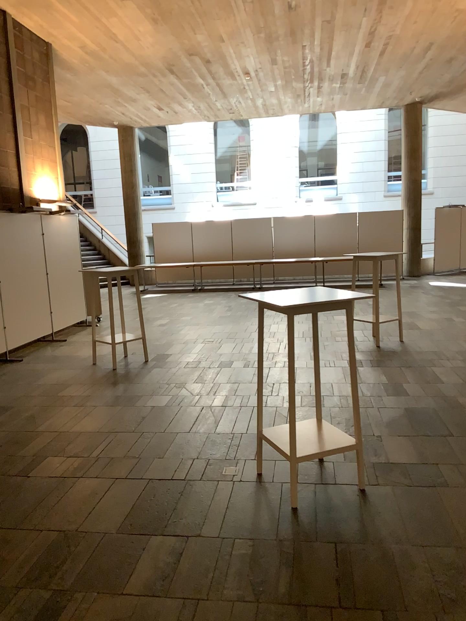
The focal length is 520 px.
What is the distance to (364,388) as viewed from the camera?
493 cm

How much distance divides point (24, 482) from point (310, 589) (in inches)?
78.5

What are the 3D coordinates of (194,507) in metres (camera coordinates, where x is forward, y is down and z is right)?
(2.98, 1.17, -0.22)

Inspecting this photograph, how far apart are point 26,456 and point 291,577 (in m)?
2.23

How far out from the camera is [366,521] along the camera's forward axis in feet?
9.02

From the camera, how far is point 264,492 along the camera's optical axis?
3.12m

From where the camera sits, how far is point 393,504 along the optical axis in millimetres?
2898

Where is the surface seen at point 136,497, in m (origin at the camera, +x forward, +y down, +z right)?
(3.11, 1.17, -0.58)

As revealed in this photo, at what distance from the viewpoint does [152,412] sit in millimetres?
4539

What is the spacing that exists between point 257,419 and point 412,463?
107 centimetres

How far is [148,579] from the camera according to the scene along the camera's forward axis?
237 cm

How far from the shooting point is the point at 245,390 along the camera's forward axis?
4973 mm

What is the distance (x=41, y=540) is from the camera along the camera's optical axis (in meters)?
2.70

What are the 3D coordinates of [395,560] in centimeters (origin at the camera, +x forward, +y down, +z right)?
(243, 121, 77)

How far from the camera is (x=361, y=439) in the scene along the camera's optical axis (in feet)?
12.3

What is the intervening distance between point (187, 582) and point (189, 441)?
1.58m
